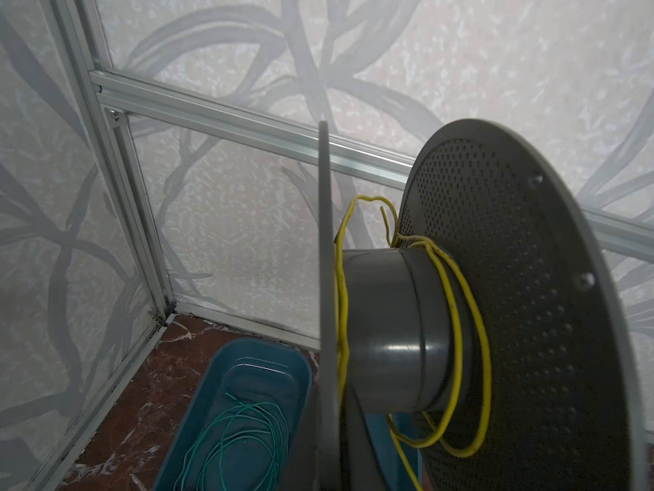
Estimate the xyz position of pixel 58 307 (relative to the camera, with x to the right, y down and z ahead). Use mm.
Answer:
(-358, 76, 377)

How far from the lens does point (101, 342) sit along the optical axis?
46.5cm

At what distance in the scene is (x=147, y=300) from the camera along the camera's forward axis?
0.556m

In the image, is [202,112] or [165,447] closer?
[202,112]

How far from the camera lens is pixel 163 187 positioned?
0.427m

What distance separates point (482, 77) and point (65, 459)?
69.4cm

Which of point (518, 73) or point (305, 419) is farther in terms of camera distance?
point (518, 73)

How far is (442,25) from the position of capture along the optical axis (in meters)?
0.257

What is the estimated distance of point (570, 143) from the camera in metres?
0.295

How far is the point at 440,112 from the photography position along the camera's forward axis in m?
0.300

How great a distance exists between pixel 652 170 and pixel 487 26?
0.244 m

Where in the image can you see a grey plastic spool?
(385, 331)

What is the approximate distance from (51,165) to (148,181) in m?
0.110

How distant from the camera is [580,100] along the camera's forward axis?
0.270m

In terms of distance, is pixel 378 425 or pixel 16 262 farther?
pixel 378 425

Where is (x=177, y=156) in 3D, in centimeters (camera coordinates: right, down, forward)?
(-21.0, -11.6, 39.2)

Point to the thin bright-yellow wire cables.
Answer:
(459,340)

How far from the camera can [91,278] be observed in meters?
0.418

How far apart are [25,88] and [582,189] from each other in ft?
2.018
